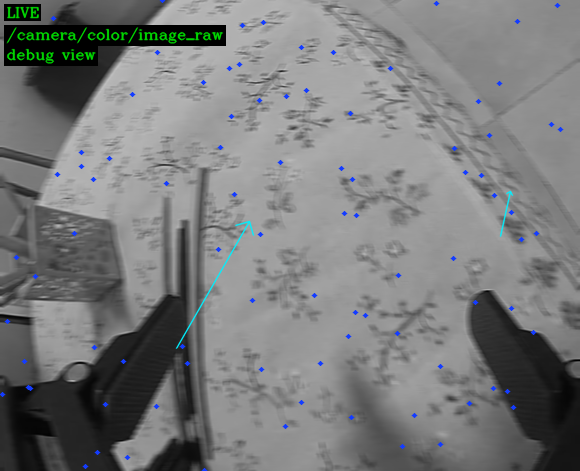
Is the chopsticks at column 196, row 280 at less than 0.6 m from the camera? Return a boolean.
true
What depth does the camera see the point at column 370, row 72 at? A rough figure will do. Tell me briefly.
0.21 m from the camera.
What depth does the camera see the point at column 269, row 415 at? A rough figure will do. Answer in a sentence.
That's 0.22 m.
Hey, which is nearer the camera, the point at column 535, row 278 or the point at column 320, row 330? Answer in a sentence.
The point at column 535, row 278 sits closer.
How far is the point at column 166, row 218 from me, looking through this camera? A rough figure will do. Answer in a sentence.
The depth is 0.30 m.
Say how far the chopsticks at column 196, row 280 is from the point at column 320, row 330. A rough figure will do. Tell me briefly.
Best guess: 0.11 m.
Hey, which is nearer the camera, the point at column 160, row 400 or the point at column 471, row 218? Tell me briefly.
the point at column 471, row 218
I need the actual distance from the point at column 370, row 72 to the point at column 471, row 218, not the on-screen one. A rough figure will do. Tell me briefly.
roughly 0.12 m
